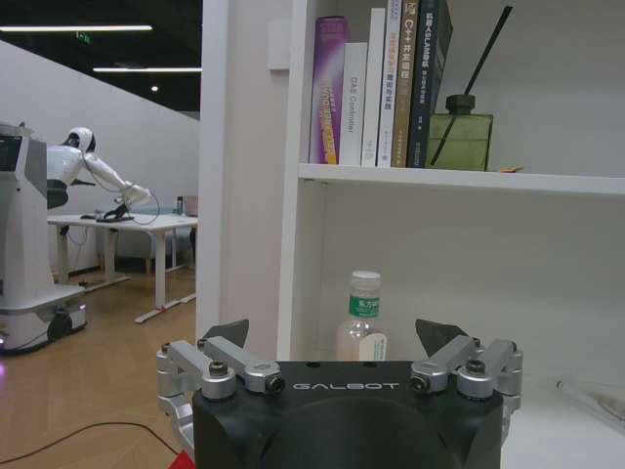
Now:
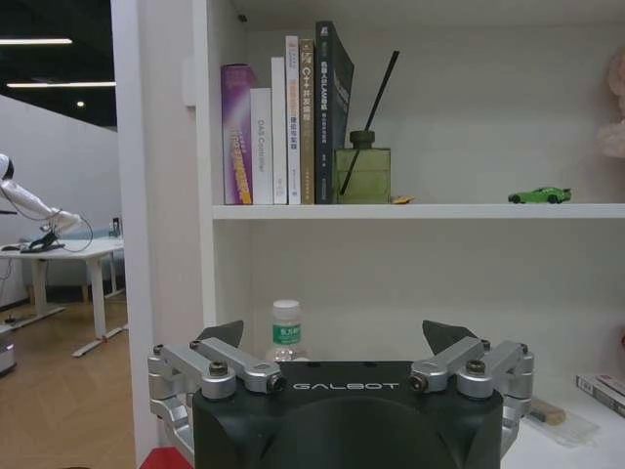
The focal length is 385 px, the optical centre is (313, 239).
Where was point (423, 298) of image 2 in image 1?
[508, 288]
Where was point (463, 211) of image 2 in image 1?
[584, 184]
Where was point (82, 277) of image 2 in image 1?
[147, 250]
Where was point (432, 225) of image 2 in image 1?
[525, 208]
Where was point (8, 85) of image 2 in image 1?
[94, 69]
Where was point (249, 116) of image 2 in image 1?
[342, 73]
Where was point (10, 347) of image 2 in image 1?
[82, 307]
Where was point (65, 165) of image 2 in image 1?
[139, 144]
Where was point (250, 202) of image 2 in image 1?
[335, 165]
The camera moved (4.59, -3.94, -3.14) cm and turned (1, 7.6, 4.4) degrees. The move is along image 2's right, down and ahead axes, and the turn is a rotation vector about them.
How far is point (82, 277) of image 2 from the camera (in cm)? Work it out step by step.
Same point in image 1: (147, 250)
Lens distortion: small
Corrected for the turn = (147, 250) rotated by (-1, -7.6, -4.4) degrees = (84, 273)
Disparity in y = 273 - 277 = -4 px, too small to triangulate
Depth ≈ 410.0 cm
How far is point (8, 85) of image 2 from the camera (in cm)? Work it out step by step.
Same point in image 1: (94, 69)
Lens distortion: small
Corrected for the turn = (94, 69) rotated by (-1, -7.6, -4.4) degrees = (9, 82)
Disparity in y = 82 - 85 = -3 px, too small to triangulate
Depth ≈ 532.3 cm
